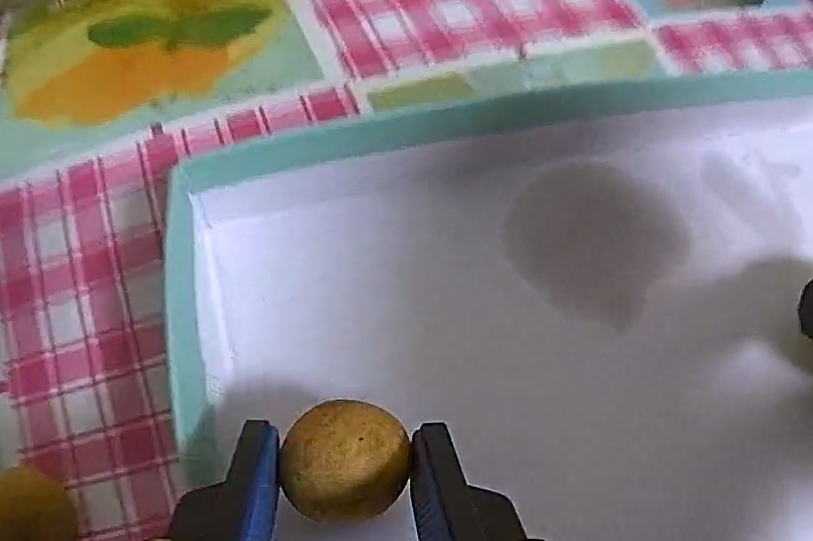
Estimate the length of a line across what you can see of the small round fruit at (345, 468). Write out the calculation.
Physical size ≈ 2.4 cm
Opposite edges: (345, 399), (345, 522)
Size in the image = 522 − 399 = 123 px
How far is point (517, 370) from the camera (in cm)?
15.1
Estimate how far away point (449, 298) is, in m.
0.16
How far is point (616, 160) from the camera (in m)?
0.18
